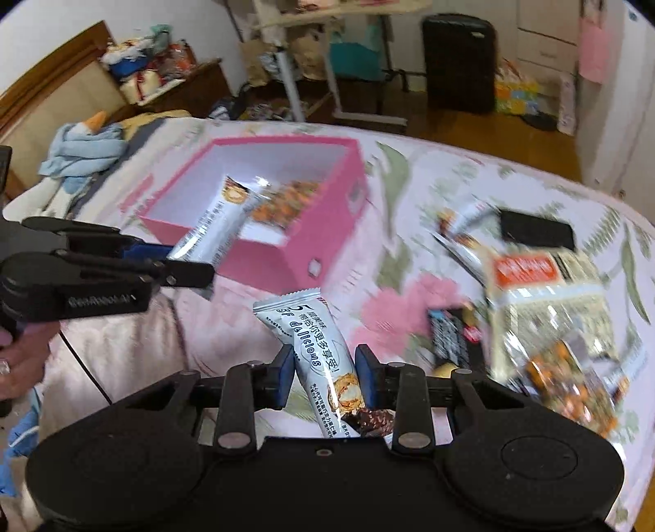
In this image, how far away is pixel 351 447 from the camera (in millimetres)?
58

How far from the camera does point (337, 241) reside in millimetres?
395

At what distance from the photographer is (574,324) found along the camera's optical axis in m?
0.239

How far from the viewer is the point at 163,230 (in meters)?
0.394

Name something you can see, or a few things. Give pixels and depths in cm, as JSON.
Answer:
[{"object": "pink box", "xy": [266, 261], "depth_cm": 32.5}]

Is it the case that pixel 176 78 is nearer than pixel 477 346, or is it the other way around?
pixel 477 346

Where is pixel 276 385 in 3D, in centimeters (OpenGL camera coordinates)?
(-1.5, -3.2, -9.5)

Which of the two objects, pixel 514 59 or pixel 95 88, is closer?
pixel 95 88

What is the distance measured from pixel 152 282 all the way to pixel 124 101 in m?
1.507

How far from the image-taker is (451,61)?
1.098 meters

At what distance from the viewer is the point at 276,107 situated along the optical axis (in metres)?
1.596

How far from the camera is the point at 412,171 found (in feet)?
1.537

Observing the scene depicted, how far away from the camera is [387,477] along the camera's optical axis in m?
0.048

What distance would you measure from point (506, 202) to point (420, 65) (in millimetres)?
1486

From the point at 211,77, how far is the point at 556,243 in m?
1.537

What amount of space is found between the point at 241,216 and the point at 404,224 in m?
0.254

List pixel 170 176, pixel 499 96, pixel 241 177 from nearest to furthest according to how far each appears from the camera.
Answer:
pixel 241 177 → pixel 170 176 → pixel 499 96

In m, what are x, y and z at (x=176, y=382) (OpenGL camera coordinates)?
(-0.044, -0.029, -0.081)
